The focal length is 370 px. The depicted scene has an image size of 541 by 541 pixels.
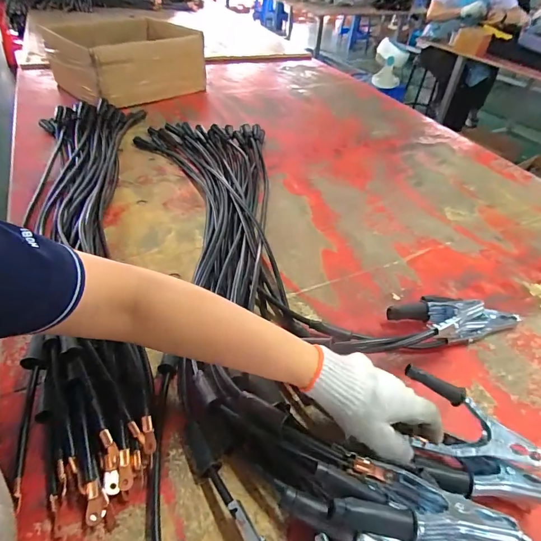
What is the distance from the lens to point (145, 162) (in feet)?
3.046

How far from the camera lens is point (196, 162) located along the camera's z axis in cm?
92.0

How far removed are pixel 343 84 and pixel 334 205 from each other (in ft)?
3.160

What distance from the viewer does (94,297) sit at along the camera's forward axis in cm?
32.7

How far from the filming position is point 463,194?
92.2 cm

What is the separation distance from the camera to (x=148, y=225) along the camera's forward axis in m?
0.724

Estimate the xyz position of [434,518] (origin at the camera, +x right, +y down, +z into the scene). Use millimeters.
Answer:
(122, 183, 276)

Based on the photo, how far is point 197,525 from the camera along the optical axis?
363 mm

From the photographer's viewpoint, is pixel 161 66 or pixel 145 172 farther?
pixel 161 66

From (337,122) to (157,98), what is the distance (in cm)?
60.5

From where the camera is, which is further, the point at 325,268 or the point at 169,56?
the point at 169,56

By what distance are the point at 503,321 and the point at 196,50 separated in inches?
46.67

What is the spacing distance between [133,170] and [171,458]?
678mm

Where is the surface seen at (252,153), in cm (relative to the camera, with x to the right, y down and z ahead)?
(-4.7, -30.2, 96.4)

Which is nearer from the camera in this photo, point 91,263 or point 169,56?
point 91,263

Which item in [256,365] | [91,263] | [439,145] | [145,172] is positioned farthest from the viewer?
[439,145]

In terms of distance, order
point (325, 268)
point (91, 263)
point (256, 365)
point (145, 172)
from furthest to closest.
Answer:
point (145, 172) → point (325, 268) → point (256, 365) → point (91, 263)

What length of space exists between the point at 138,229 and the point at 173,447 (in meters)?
0.430

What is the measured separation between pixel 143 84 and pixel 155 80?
0.046 m

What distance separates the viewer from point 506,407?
480 millimetres

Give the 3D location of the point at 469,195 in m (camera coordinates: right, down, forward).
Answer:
(0.492, -0.185, 0.924)

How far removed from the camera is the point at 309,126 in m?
1.194

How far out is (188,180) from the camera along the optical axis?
87.2cm
